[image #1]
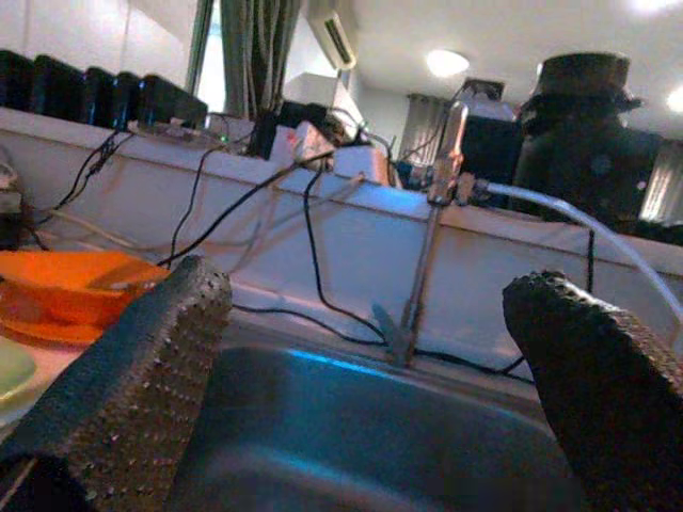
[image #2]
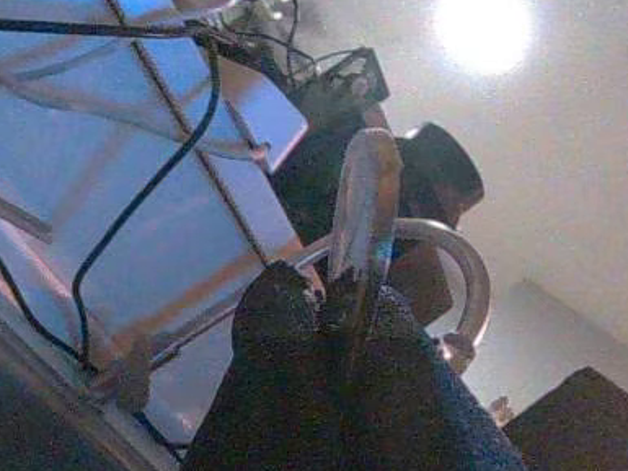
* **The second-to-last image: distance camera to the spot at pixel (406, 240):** 23.3 inches.
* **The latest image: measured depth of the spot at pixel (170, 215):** 21.0 inches.
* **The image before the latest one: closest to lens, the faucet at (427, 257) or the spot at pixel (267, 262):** The faucet at (427, 257).
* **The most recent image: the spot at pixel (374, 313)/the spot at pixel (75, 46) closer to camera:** The spot at pixel (374, 313).
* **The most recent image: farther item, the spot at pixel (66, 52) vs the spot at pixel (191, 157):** The spot at pixel (191, 157).
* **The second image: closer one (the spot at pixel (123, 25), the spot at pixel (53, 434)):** The spot at pixel (123, 25).
